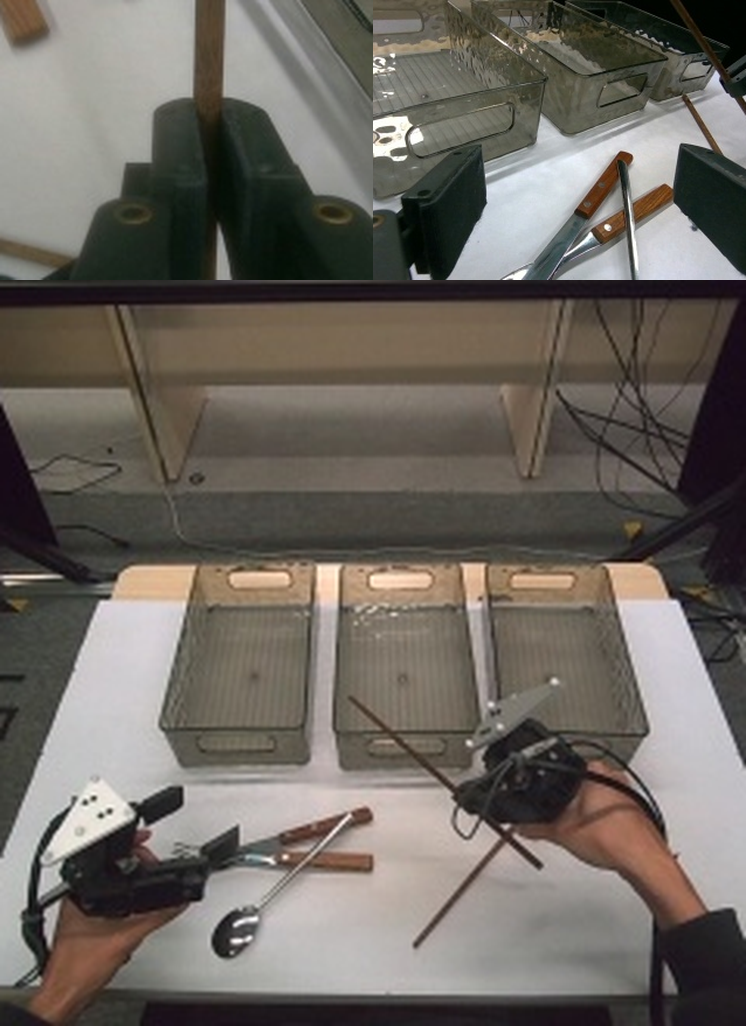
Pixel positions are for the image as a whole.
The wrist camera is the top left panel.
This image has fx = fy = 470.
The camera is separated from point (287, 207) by 7.3 centimetres.
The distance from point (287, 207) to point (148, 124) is 12.6 centimetres.
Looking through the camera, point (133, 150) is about 19.1 centimetres away.
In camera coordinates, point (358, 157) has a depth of 19.4 centimetres.
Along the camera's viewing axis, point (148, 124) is 19.4 centimetres out.
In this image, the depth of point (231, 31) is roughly 20.5 centimetres.
